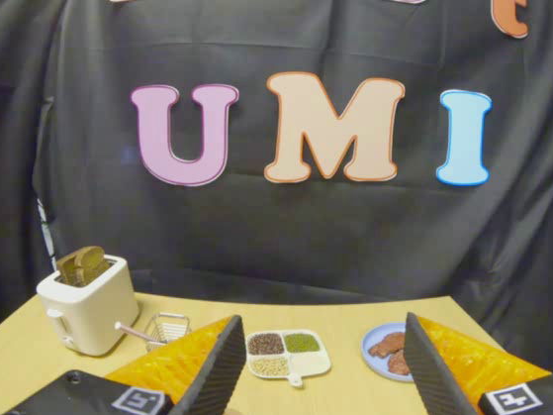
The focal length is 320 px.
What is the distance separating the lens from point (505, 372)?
0.248ft

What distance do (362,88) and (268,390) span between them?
82.5 cm

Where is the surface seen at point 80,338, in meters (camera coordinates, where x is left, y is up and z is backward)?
(0.383, -0.278, -0.481)

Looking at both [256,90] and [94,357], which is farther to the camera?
[256,90]

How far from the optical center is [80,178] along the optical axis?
930 mm

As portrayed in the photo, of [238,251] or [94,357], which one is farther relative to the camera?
[238,251]

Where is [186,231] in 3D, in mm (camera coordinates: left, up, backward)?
(268, -80, -933)

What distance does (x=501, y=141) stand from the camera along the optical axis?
761 mm

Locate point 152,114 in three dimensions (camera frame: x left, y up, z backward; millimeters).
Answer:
(367, 297, -857)

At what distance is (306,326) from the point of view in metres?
0.697

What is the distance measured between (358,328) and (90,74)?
44.82 inches

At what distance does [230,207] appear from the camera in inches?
35.42

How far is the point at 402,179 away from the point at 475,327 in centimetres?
48.6

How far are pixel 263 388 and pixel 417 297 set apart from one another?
1.903 ft

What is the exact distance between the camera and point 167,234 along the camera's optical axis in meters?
0.941

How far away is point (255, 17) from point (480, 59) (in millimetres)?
676

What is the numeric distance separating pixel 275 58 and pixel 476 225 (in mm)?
770

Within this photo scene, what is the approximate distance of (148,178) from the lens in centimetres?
90.8

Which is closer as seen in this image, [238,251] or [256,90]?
[256,90]

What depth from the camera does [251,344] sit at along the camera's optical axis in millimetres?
613

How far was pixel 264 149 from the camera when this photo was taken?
2.775 feet
